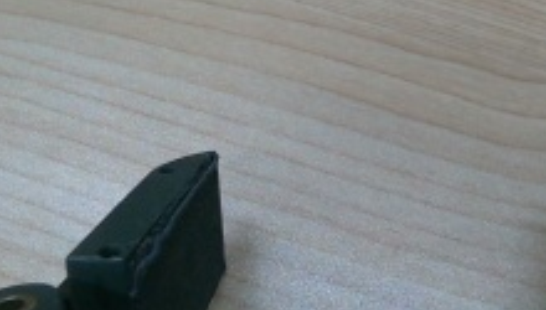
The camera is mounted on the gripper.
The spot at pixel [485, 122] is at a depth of 4.6 inches.
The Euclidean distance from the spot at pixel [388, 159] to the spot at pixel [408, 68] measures 1.0 inches.
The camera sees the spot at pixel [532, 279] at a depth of 3.9 inches.
